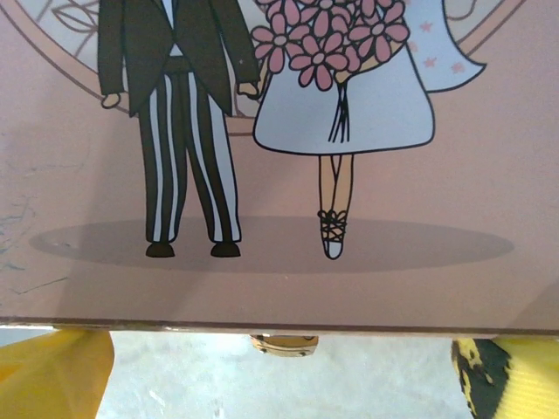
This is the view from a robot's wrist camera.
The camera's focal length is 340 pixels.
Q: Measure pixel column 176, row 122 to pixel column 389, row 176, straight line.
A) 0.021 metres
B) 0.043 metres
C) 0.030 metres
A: B) 0.043 metres
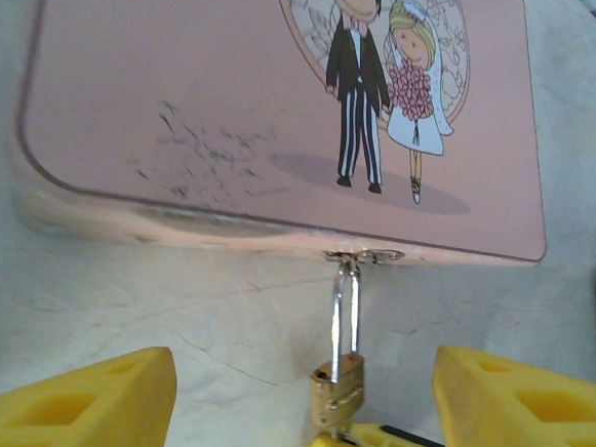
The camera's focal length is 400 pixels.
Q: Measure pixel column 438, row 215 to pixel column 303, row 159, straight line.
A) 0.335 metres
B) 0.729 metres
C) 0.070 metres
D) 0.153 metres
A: C) 0.070 metres
